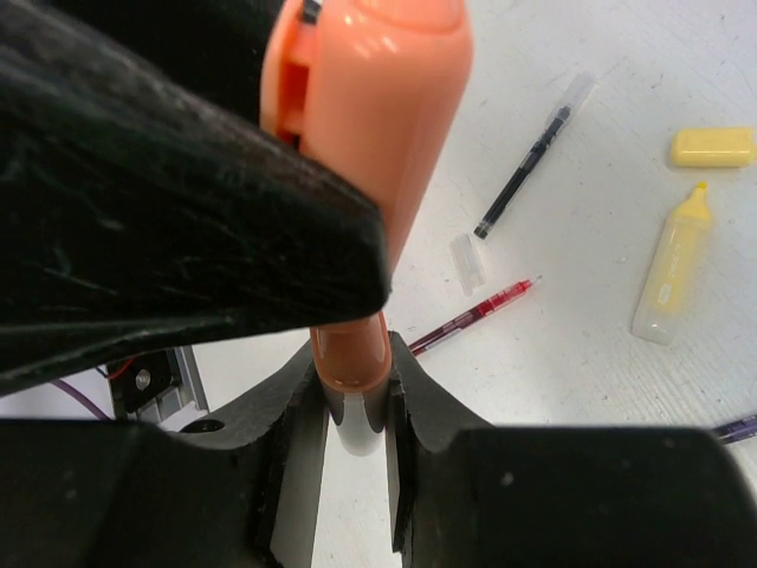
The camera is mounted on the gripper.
What's the end-to-end length of the yellow highlighter at <679, 253> (mm)? Tell me briefly. -> Somewhere around 103 millimetres.
which one closer to camera, the yellow highlighter at <679, 253> or the orange marker at <363, 85>? Tell me briefly. -> The orange marker, by the look of it.
camera to the black pen at <582, 85> distance pls
Give it in mm. Tell me briefly. -> Looks like 341 millimetres.
